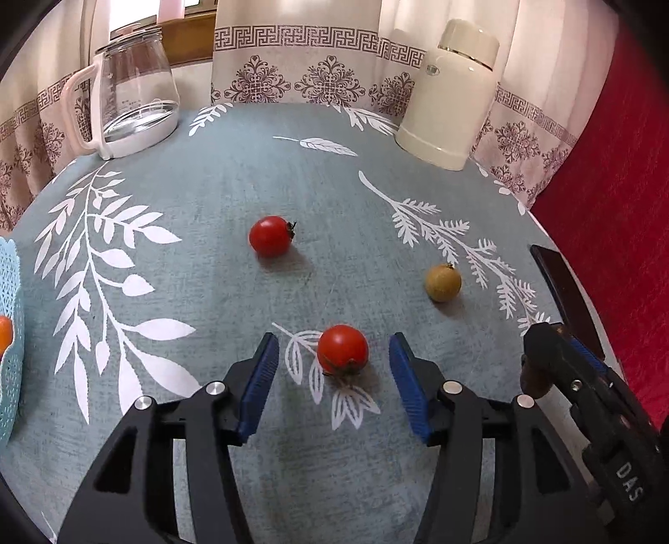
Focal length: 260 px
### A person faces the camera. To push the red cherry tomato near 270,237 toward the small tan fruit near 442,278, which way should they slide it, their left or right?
left

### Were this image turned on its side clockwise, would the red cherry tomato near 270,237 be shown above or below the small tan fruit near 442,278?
above

